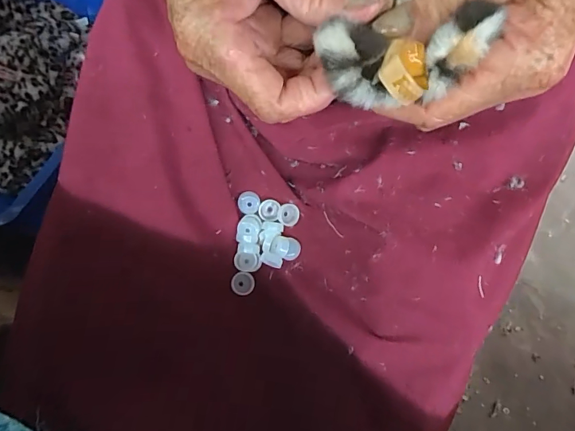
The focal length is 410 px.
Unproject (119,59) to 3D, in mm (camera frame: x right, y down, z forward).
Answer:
(-112, -104, 271)

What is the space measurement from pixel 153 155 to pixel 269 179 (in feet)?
0.269

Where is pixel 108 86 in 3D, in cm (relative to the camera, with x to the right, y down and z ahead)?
(-11.8, -8.5, 26.8)

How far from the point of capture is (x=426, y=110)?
0.583 feet

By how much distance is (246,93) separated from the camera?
17.9cm

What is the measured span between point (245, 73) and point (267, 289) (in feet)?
0.547

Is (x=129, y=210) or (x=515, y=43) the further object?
(x=129, y=210)

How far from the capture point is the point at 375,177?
25.5 centimetres

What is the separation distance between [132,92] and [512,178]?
0.809ft

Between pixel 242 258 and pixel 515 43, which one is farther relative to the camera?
pixel 242 258

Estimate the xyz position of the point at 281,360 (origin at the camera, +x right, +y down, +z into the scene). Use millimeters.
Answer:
(-4, 97, 273)

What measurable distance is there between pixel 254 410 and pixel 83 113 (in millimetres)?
224

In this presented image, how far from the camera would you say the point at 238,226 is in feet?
1.004

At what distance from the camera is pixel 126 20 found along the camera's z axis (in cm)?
27.0

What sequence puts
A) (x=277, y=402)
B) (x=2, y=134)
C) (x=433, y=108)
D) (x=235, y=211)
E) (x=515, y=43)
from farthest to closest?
(x=2, y=134) > (x=235, y=211) > (x=277, y=402) > (x=433, y=108) > (x=515, y=43)

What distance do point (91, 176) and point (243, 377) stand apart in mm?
164

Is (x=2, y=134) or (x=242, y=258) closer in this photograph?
(x=242, y=258)

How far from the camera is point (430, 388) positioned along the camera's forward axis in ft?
0.768

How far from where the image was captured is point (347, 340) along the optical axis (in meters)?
0.252

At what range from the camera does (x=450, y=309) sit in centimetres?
23.4

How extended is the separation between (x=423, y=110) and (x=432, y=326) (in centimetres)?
12.6

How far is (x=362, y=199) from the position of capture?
0.851 feet

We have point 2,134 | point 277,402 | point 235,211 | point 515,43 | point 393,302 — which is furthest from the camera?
point 2,134
